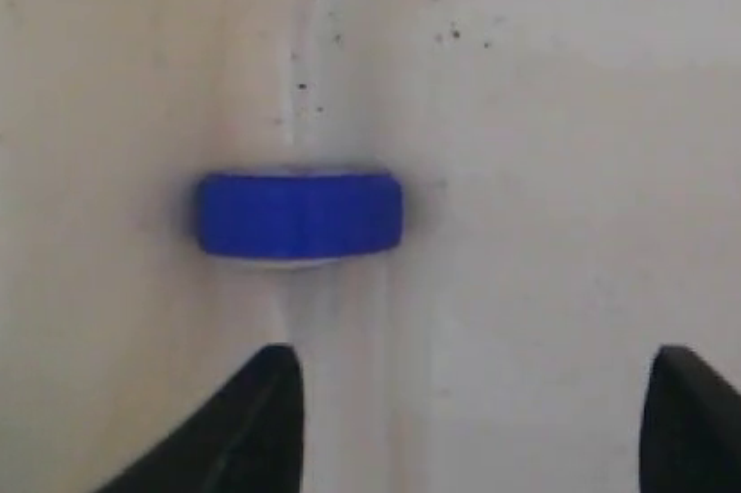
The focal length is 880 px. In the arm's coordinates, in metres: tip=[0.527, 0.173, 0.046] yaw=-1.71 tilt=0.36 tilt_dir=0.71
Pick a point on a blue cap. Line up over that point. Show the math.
Blue cap: pixel (278, 217)
Going straight down, the gripper lands at: (529, 338)
Gap right in the picture ≈ -0.036 m
Gap up in the picture ≈ 0.022 m
Picture right, in the arm's axes = (cos(yaw), sin(yaw)) = (cos(-1.71), sin(-1.71)) = (-0.139, -0.990)
Picture up, in the arm's axes = (-sin(yaw), cos(yaw)) = (0.990, -0.139)
Move = gap right × picture right + gap up × picture up = -0.036 × (-0.139, -0.990) + 0.022 × (0.990, -0.139) = (0.027, 0.033) m
New position = tip + move = (0.527, 0.173) + (0.027, 0.033) = (0.554, 0.206) m
Distance to move = √(0.027² + 0.033²) = 0.043 m
Lined up already (within 0.02 m)? 0.043 ≥ 0.02, so no
